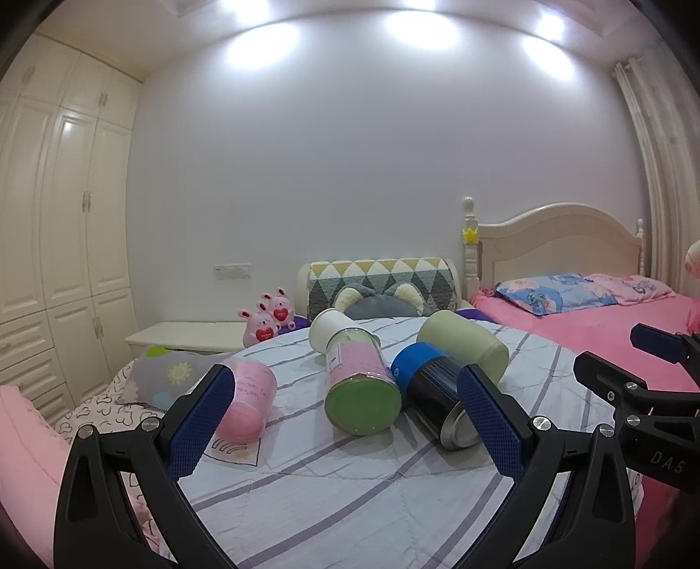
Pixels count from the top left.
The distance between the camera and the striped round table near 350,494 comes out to fifteen centimetres.
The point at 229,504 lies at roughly thirteen centimetres from the camera.
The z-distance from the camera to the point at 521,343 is thirty-six centimetres.
